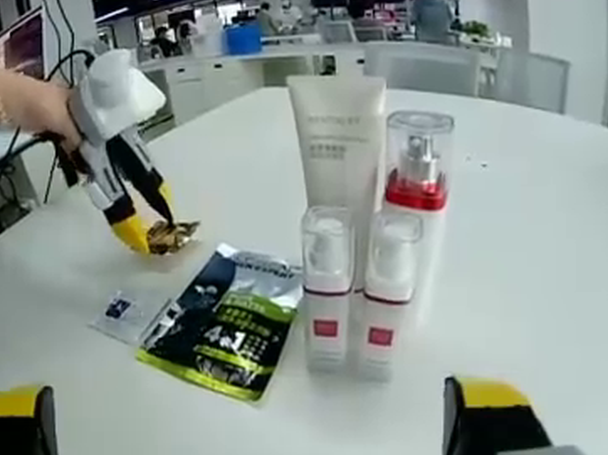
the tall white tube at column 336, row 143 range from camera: 0.214 m
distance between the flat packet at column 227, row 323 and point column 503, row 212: 0.362 m
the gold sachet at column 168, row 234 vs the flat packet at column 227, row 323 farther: the gold sachet
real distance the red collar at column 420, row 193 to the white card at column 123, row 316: 0.275 m
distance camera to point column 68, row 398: 0.210 m
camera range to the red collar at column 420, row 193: 0.194 m
